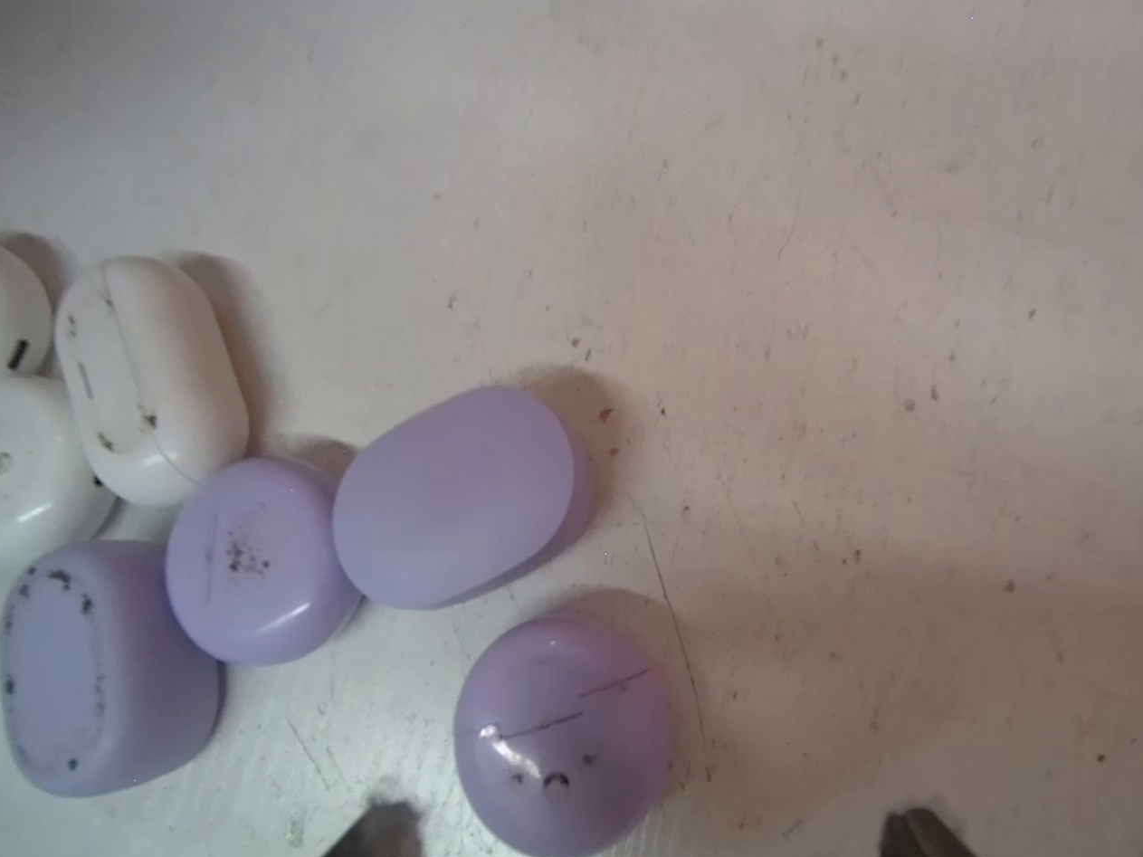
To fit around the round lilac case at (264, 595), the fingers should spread 4.4 cm.
